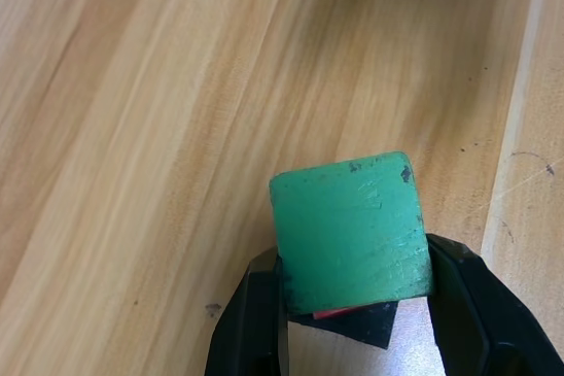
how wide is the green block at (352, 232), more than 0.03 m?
Yep.
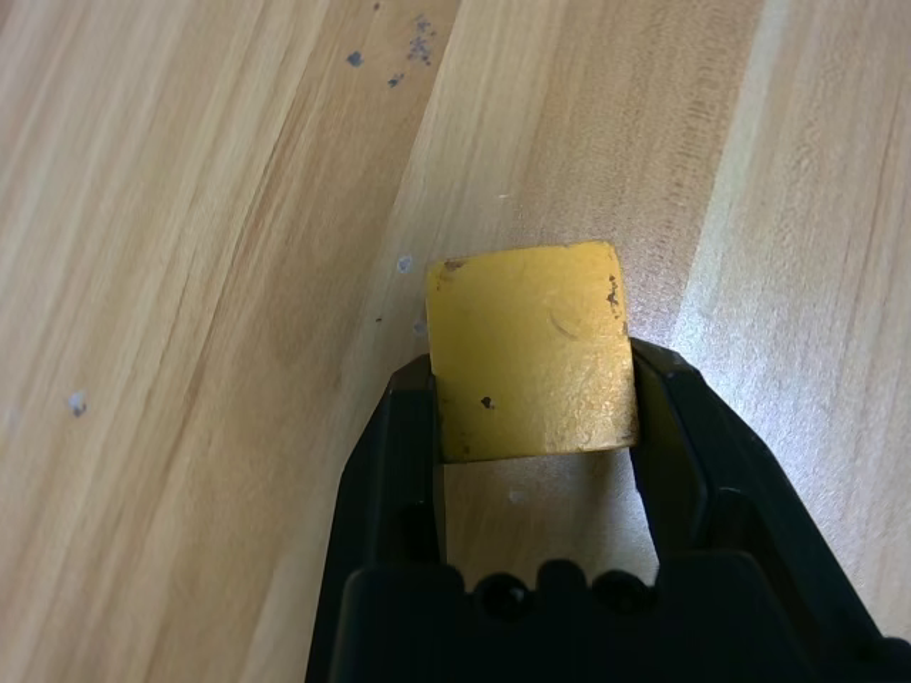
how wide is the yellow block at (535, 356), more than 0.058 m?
Nope.
